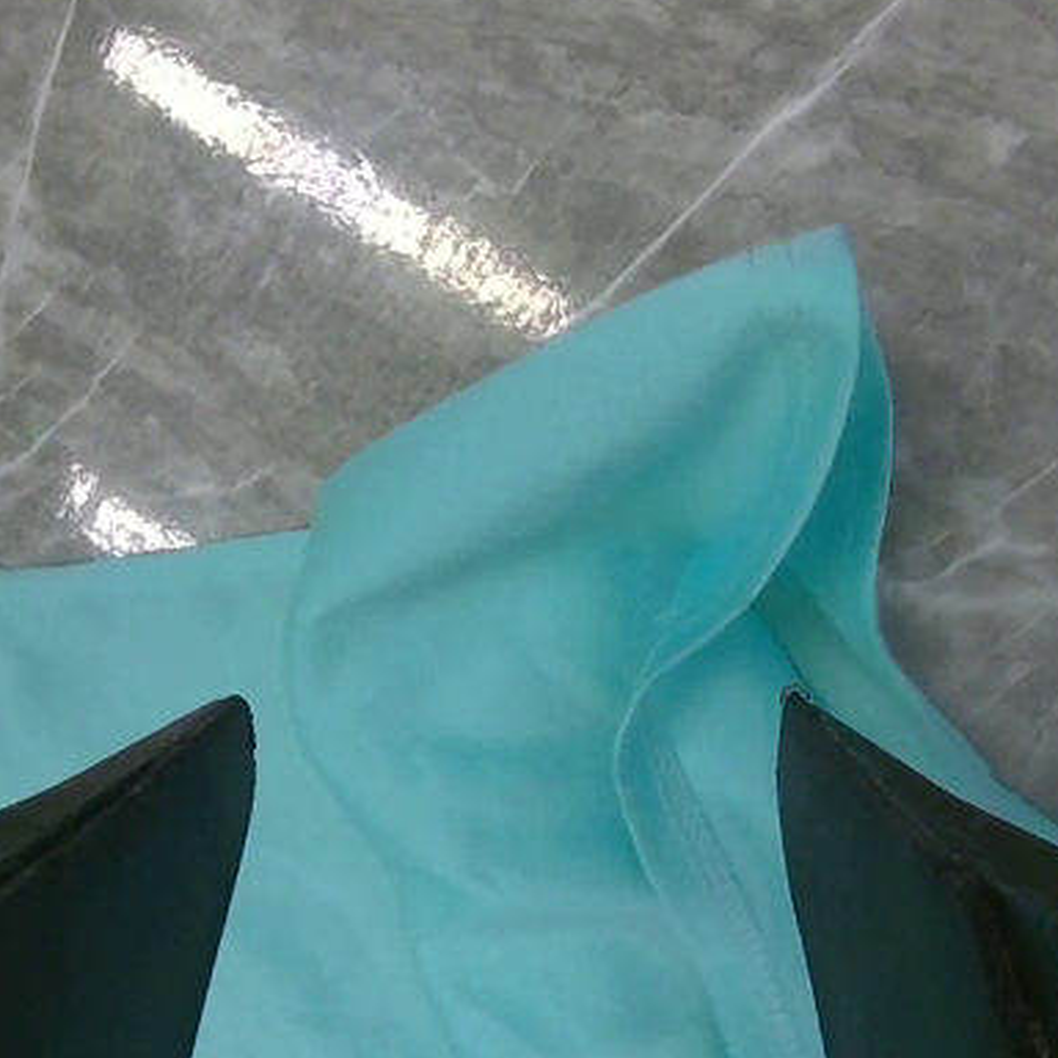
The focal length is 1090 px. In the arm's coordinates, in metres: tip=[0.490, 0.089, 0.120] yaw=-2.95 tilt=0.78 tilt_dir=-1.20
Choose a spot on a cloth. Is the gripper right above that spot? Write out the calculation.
Cloth: pixel (511, 1018)
Where the gripper would land: (599, 632)
Error right in the picture ≈ -0.023 m
Error up in the picture ≈ -0.098 m
Picture right, in the arm's axes = (cos(yaw), sin(yaw)) = (cos(-2.95), sin(-2.95)) = (-0.982, -0.190)
Picture up, in the arm's axes = (-sin(yaw), cos(yaw)) = (0.190, -0.982)
Move = error right × picture right + error up × picture up = -0.023 × (-0.982, -0.190) + (-0.098) × (0.190, -0.982) = (0.004, 0.101) m
New position = tip + move = (0.490, 0.089) + (0.004, 0.101) = (0.494, 0.190) m
Distance to move = √(0.004² + 0.101²) = 0.101 m
Lined up (within 0.02 m)? 0.101 ≥ 0.02, so no
